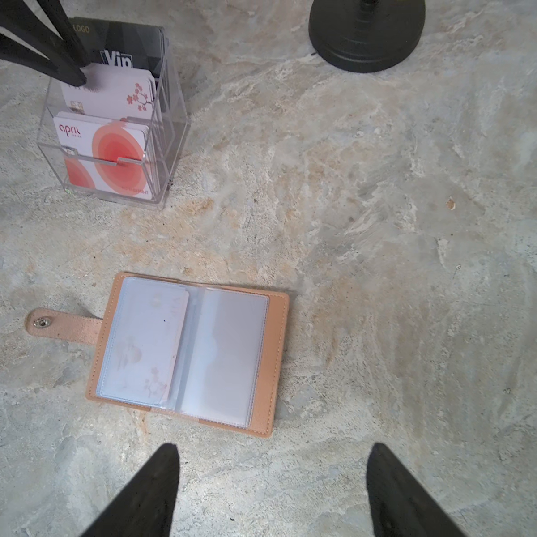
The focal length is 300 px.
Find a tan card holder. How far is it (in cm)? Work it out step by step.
Location: (218, 332)
Edge pixels: (27, 330), (280, 365)
Apparent size = sqrt((280 - 27)^2 + (365 - 330)^2) = 255 px
Real size ≈ 20.6 cm
Distance = focal length * real size / apparent size = 300 * 20.6 / 255 = 24.2 cm
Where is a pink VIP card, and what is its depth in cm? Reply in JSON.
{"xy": [117, 94], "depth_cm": 25.6}
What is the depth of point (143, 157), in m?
0.258
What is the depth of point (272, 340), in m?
0.249
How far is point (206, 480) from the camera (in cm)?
23.7
